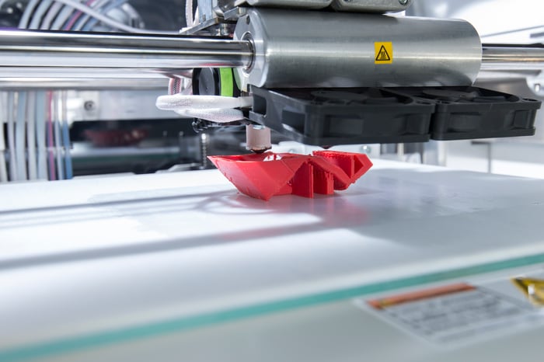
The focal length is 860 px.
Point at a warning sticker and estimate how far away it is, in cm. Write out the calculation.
Position in the image: (455, 313)
Opposite edges: (356, 302), (542, 316)
Size in the image = √((542 - 356)² + (316 - 302)²) = 187 px
Actual size ≈ 4.7 cm
Distance from the camera = focal length × actual size / size in the image = 860 × 4.7 / 187 = 21.6 cm
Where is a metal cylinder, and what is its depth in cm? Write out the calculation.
Position in the image: (356, 49)
Opposite edges: (235, 37), (479, 53)
Size in the image = √((479 - 235)² + (53 - 37)²) = 245 px
Actual size ≈ 8.2 cm
Distance from the camera = focal length × actual size / size in the image = 860 × 8.2 / 245 = 28.8 cm
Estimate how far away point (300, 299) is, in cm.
21.5
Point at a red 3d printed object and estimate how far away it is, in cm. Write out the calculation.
Position in the image: (292, 172)
Opposite edges: (224, 174), (371, 165)
Size in the image = √((371 - 224)² + (174 - 165)²) = 147 px
Actual size ≈ 5.4 cm
Distance from the camera = focal length × actual size / size in the image = 860 × 5.4 / 147 = 31.6 cm
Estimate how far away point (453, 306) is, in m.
0.220
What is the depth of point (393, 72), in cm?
29.2
